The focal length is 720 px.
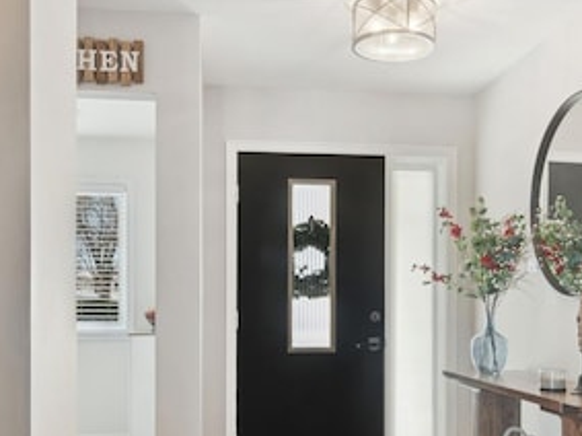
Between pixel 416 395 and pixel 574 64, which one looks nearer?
pixel 574 64

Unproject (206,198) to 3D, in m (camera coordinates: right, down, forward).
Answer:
(-0.52, -0.11, 4.52)

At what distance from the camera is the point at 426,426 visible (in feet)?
15.2

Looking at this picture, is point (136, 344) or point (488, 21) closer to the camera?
point (488, 21)

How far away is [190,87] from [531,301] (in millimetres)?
2136

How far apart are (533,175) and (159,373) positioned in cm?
221

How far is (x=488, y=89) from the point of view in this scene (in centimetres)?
460

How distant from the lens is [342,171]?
15.4 ft

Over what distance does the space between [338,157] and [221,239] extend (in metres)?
0.93

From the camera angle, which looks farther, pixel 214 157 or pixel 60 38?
pixel 214 157

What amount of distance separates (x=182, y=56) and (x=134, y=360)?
2.39m

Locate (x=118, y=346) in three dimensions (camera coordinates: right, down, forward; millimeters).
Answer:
(-1379, 1037, 5696)

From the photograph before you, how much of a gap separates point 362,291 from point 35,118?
3.07 metres

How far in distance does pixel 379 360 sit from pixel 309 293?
2.09ft

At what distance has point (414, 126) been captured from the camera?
4.77 metres

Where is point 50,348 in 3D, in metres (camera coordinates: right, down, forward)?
(-0.65, 0.36, 1.94)

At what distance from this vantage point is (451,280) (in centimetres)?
459

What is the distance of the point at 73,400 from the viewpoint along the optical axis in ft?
7.47

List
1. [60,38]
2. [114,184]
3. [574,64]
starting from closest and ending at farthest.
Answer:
[60,38], [574,64], [114,184]

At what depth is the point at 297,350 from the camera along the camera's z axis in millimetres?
4533

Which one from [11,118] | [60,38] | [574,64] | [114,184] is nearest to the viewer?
[11,118]

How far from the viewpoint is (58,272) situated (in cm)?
208

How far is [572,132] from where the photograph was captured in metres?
3.46
